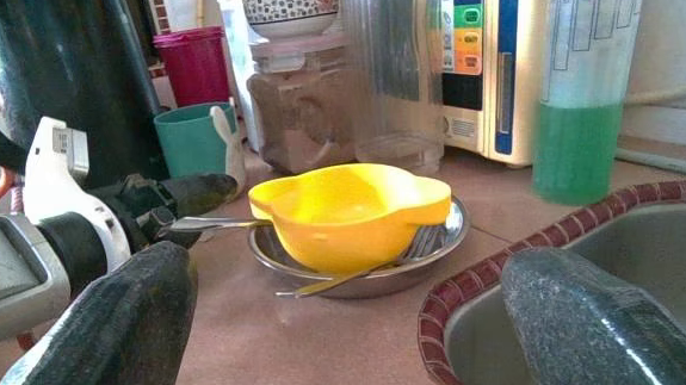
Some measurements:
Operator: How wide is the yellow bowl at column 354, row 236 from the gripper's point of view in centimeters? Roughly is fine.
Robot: 12 cm wide.
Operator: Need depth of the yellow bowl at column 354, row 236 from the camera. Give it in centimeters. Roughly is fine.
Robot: Around 30 cm.
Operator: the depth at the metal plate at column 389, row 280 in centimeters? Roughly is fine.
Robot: Somewhere near 31 cm.
